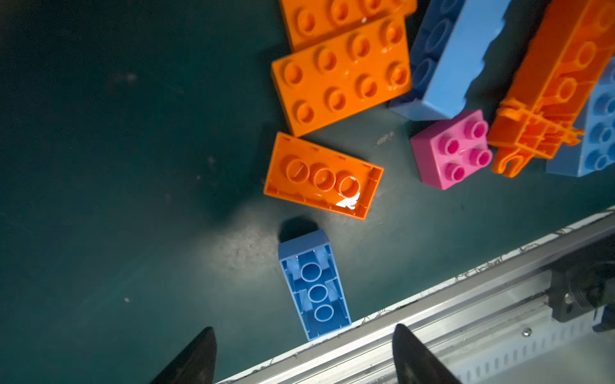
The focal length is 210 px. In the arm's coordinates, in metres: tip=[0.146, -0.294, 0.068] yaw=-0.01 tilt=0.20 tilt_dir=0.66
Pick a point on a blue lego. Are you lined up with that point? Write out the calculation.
Blue lego: pixel (462, 26)
Going straight down, the gripper lands at: (291, 272)
Gap right in the image ≈ 0.079 m
Gap up in the image ≈ 0.120 m
Image right, in the arm's axes = (cos(yaw), sin(yaw)) = (cos(-0.01), sin(-0.01)) = (1.000, -0.010)
Image up, in the arm's axes = (-sin(yaw), cos(yaw)) = (0.010, 1.000)
Move = gap right × image right + gap up × image up = 0.079 × (1.000, -0.010) + 0.120 × (0.010, 1.000) = (0.080, 0.119) m
New position = tip + move = (0.146, -0.294) + (0.080, 0.119) = (0.226, -0.175) m
Distance to move = √(0.080² + 0.119²) = 0.143 m
Lined up (within 0.02 m)? 0.143 ≥ 0.02, so no
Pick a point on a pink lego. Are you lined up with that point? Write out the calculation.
Pink lego: pixel (449, 147)
Going straight down, the gripper lands at: (291, 272)
Gap right in the image ≈ 0.094 m
Gap up in the image ≈ 0.069 m
Image right, in the arm's axes = (cos(yaw), sin(yaw)) = (cos(-0.01), sin(-0.01)) = (1.000, -0.010)
Image up, in the arm's axes = (-sin(yaw), cos(yaw)) = (0.010, 1.000)
Move = gap right × image right + gap up × image up = 0.094 × (1.000, -0.010) + 0.069 × (0.010, 1.000) = (0.095, 0.068) m
New position = tip + move = (0.146, -0.294) + (0.095, 0.068) = (0.241, -0.226) m
Distance to move = √(0.095² + 0.068²) = 0.117 m
Lined up (within 0.02 m)? 0.117 ≥ 0.02, so no
